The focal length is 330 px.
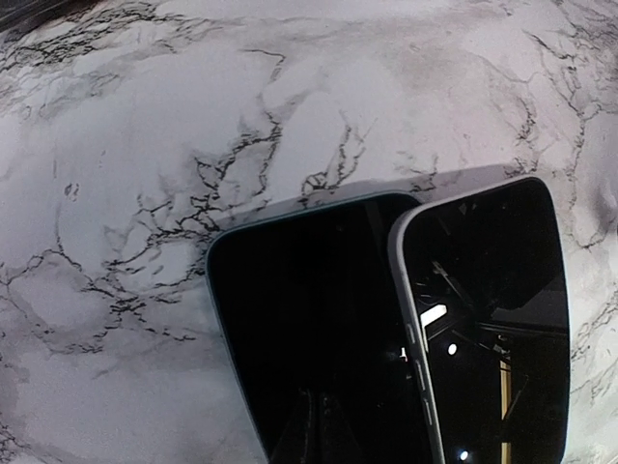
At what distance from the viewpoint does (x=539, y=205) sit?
0.095 m

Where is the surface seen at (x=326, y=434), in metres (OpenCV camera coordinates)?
(0.003, 0.048, 0.070)

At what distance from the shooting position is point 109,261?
0.331 feet

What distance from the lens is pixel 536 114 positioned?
4.25 inches

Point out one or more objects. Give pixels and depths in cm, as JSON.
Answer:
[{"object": "dark teal-edged phone case", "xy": [290, 309], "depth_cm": 9.4}]

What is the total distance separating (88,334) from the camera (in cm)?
10.1

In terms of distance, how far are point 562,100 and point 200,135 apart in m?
0.153

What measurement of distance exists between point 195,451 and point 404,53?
0.171 meters

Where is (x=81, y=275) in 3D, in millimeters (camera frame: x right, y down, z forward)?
(-88, 14, 100)

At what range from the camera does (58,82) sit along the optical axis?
99mm

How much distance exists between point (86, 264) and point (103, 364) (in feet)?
0.128

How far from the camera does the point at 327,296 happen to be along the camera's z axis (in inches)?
3.70

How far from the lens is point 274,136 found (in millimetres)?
103

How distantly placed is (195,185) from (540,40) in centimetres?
16.4

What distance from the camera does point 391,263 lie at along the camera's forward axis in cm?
8.6
